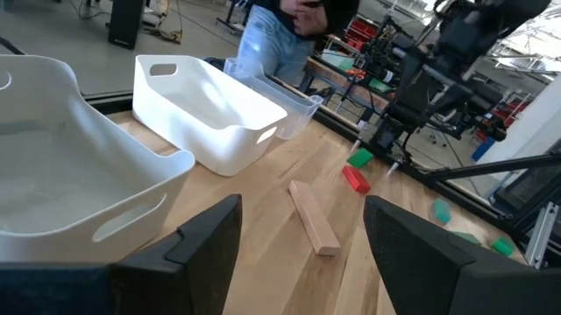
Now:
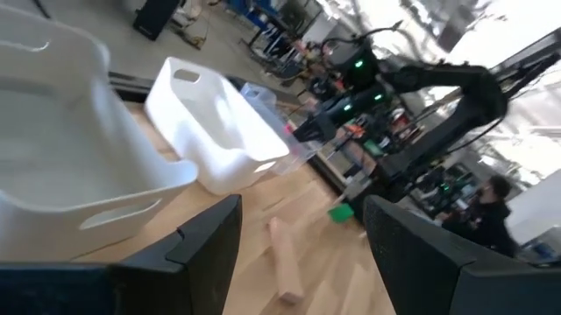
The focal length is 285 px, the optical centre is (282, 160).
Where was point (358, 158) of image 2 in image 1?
[367, 101]
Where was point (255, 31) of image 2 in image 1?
[228, 6]
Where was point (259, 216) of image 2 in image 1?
[277, 183]
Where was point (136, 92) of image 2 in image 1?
[121, 100]
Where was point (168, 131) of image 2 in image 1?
[162, 129]
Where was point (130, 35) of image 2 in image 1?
[108, 51]
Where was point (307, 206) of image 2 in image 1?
[324, 162]
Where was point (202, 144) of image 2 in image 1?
[198, 131]
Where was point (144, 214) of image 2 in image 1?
[156, 212]
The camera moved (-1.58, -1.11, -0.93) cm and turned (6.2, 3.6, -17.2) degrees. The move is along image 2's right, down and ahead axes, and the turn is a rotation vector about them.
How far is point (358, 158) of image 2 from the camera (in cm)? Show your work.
Same point in image 1: (367, 101)
Lens distortion: small
Corrected for the turn = (367, 101) rotated by (-6.2, -3.6, 17.2) degrees = (356, 157)
Shift in x = 356 - 358 = -2 px, too small to triangulate
Depth by eye ~ 174.9 cm
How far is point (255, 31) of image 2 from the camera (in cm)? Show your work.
Same point in image 1: (228, 6)
Lens distortion: small
Corrected for the turn = (228, 6) rotated by (-6.2, -3.6, 17.2) degrees = (255, 31)
Shift in x = 255 - 255 = 0 px, too small to triangulate
Depth by eye ~ 514.6 cm
